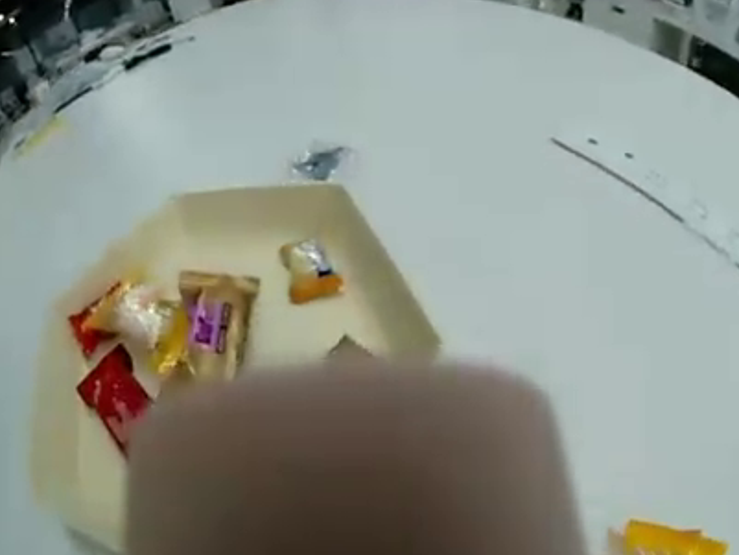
The camera is separated from the surface at (612, 404) by 14.3 cm.
From the look of it, the surface at (437, 144) is 28.5 cm from the camera.
In the real scene, the surface at (288, 126) and the surface at (437, 144) are separated by 13.8 cm, point to point.
Ranking the surface at (288, 126) and the surface at (89, 496) by depth, the farther comes out as the surface at (288, 126).
The surface at (492, 2) is at a depth of 74.5 cm.
The image puts the surface at (139, 35) at a depth of 425.0 cm.
In camera coordinates, the surface at (150, 388) has a depth of 15.8 cm.
